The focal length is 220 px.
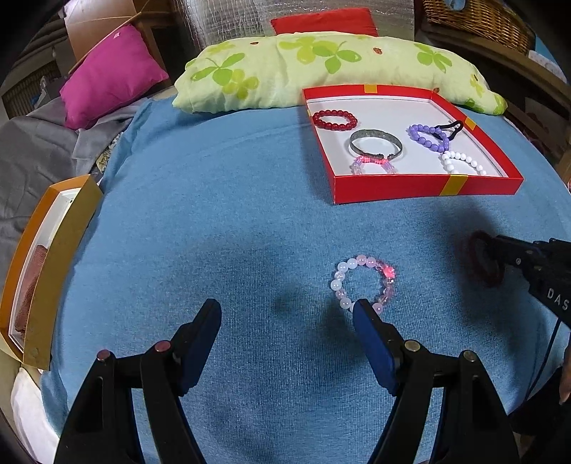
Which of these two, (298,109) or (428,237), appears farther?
(298,109)

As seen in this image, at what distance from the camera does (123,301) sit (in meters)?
0.175

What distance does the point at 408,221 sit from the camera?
0.553ft

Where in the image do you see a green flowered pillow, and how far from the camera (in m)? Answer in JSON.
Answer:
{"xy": [321, 68], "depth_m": 0.296}

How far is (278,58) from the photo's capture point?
29.4 cm

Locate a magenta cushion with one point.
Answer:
(107, 75)

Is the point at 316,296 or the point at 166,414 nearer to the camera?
the point at 166,414

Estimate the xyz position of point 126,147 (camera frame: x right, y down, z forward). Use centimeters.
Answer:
(-37.7, -23.2, 38.2)

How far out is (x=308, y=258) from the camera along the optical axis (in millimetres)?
167

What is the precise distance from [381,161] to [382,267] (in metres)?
0.120

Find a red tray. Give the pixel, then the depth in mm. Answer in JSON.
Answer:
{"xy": [425, 186], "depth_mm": 165}

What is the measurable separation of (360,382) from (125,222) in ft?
1.050

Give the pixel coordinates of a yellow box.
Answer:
(46, 264)

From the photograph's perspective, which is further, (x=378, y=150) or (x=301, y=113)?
(x=301, y=113)

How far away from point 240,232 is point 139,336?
138mm

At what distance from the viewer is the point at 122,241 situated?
0.730ft

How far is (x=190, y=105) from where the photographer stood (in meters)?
0.328

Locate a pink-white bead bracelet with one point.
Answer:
[364,284]

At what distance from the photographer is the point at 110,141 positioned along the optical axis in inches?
15.03

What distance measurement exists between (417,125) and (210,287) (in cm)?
32.1

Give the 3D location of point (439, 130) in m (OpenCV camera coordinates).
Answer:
(0.208, -0.154, 0.211)

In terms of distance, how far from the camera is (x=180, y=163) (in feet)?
0.952
